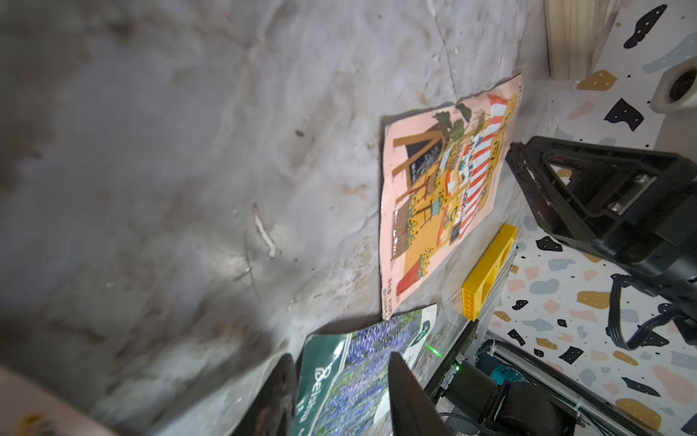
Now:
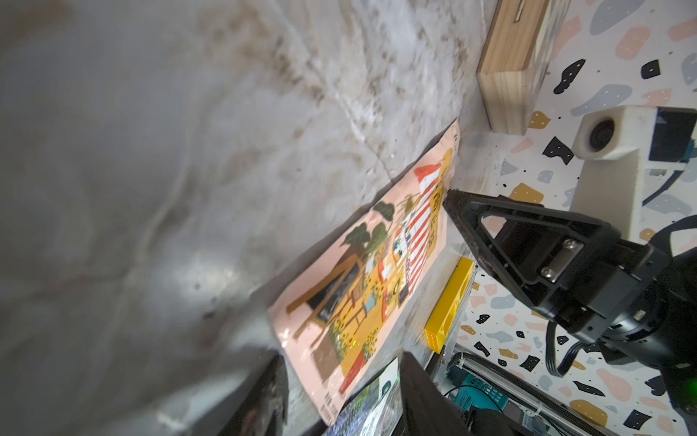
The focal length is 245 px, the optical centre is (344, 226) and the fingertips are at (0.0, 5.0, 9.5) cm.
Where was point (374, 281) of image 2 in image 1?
[441, 187]
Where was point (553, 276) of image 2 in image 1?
[619, 209]
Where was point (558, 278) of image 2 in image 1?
[625, 210]
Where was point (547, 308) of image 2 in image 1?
[609, 243]
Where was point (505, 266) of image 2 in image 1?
[568, 200]
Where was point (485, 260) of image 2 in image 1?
[546, 199]
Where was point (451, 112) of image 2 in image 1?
[513, 28]
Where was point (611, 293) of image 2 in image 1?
[684, 220]
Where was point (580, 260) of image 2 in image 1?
[651, 193]
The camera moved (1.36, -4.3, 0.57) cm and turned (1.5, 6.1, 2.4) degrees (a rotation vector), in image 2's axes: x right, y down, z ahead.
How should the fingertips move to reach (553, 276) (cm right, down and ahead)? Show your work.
In image 1: (619, 209)
Lens distortion: small
Corrected for the turn = (619, 209) rotated by (-1.5, -6.1, -2.4) degrees = (565, 207)
Parallax in y = 207 - 276 = -69 px
Pixels from centre = 207 - 226 = -19 px
Depth = (focal length * move down - pixels from centre * move ahead) / parallax = (245 * (-4.3) - (-19) * 0.57) / (-69) = (-1053.5 - (-10.83)) / (-69) = -1042.67 / (-69) = 15.1 cm
Right of the camera ≈ 12.9 cm
Down from the camera ≈ 2.8 cm
Offset = (right, down, depth) - fingertips = (12.9, 2.8, 15.1) - (0.0, 5.0, 9.5) = (12.9, -2.2, 5.6) cm
Would the fingertips close on that exact spot? no
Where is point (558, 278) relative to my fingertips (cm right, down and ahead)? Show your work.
In image 1: (625, 210)
Lens distortion: small
Corrected for the turn = (625, 210) rotated by (-1.5, -6.1, -2.4) degrees = (570, 208)
Parallax in y = 208 - 278 = -70 px
Pixels from centre = 208 - 226 = -18 px
Depth = (focal length * move down - pixels from centre * move ahead) / parallax = (245 * (-4.3) - (-18) * 0.57) / (-70) = (-1053.5 - (-10.26)) / (-70) = -1043.24 / (-70) = 14.9 cm
Right of the camera ≈ 13.1 cm
Down from the camera ≈ 2.9 cm
Offset = (right, down, depth) - fingertips = (13.1, 2.9, 14.9) - (0.0, 5.0, 9.5) = (13.1, -2.1, 5.4) cm
Would the fingertips close on that exact spot? no
